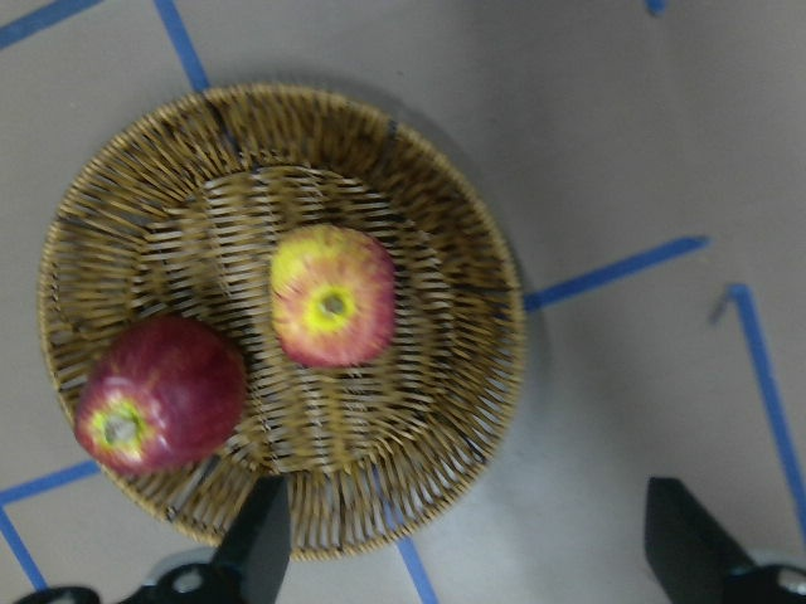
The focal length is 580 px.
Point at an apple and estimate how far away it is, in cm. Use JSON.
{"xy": [331, 271], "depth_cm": 26.2}
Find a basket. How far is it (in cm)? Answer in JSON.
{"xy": [169, 225], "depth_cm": 30.7}
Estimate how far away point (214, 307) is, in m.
0.320
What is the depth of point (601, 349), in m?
0.332
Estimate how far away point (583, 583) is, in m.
0.362
